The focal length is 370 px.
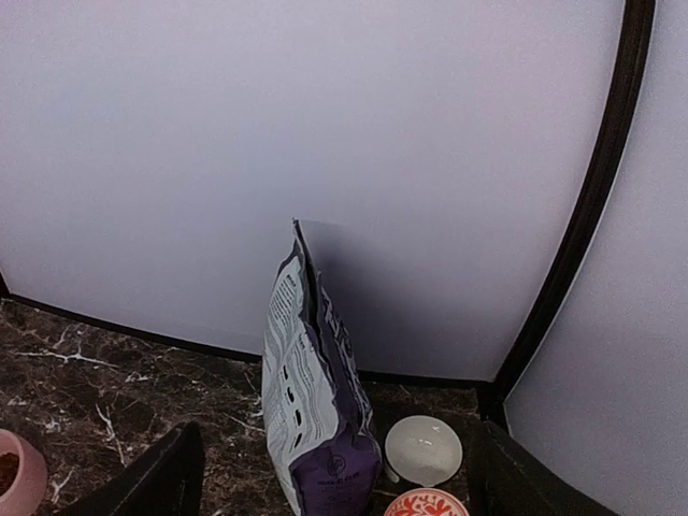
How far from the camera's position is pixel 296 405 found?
34.1cm

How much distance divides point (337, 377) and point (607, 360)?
346 mm

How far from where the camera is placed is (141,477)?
0.198 ft

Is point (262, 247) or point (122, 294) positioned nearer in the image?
point (262, 247)

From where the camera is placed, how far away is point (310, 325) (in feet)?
1.09

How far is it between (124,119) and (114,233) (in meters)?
0.20

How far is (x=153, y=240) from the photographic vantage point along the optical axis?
556mm

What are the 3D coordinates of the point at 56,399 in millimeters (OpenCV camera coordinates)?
(-486, 245, 486)

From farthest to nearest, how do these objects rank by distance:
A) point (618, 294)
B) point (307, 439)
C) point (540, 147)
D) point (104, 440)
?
point (104, 440) > point (540, 147) > point (618, 294) > point (307, 439)

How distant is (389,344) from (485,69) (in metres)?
0.45

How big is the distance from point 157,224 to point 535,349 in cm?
65.5

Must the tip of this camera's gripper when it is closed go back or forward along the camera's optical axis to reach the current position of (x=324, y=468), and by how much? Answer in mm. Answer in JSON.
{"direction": "forward", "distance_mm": 208}

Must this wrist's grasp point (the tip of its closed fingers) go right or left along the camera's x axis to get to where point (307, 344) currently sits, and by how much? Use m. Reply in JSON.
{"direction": "left", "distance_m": 0.025}

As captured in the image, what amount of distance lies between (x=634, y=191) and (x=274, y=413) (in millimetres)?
507

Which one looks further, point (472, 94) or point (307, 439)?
point (472, 94)

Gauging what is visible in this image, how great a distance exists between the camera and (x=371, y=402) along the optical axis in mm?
577

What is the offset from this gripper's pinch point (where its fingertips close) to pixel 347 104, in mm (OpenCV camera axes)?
(16, -238, 326)

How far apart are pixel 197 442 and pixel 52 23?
25.26 inches

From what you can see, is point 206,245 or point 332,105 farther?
point 206,245

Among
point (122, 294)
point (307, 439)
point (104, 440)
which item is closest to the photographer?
point (307, 439)

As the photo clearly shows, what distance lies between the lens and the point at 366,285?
21.77 inches

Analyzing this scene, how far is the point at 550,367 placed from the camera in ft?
1.60

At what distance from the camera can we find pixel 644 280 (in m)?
0.32

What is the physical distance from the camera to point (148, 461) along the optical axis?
68mm

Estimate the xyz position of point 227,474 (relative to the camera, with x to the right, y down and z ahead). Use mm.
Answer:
(-150, 303, 444)

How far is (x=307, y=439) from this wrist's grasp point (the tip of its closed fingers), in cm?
22.4

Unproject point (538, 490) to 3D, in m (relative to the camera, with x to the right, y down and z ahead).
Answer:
(0.039, 0.044, 0.054)
